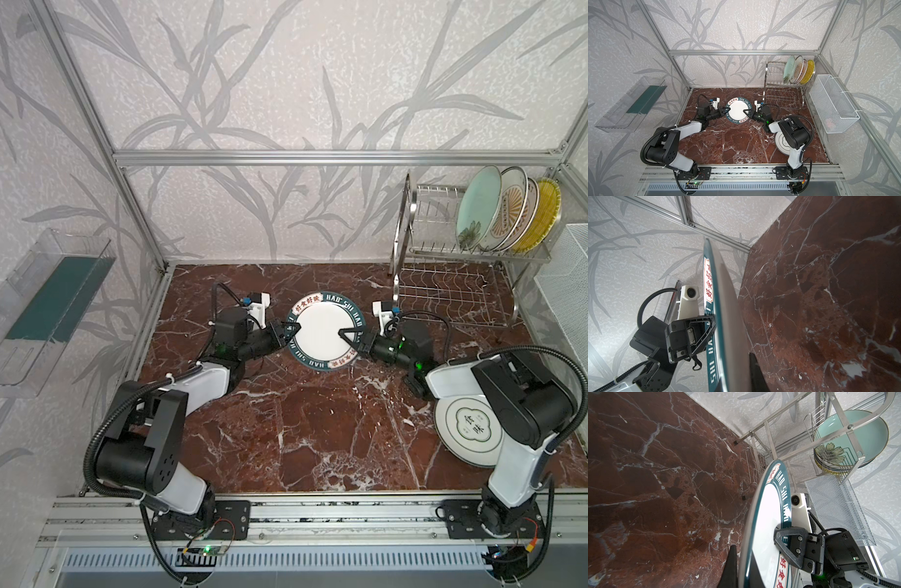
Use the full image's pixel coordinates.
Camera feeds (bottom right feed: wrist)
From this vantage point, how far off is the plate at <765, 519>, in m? 0.159 m.
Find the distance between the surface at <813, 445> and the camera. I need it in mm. Looks like 292 mm.
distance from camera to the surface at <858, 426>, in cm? 25.1 cm from the camera.
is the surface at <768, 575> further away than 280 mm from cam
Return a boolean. false
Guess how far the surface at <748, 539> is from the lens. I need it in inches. Roughly 2.8 in from the viewpoint.
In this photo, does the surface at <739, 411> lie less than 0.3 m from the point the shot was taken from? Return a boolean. false
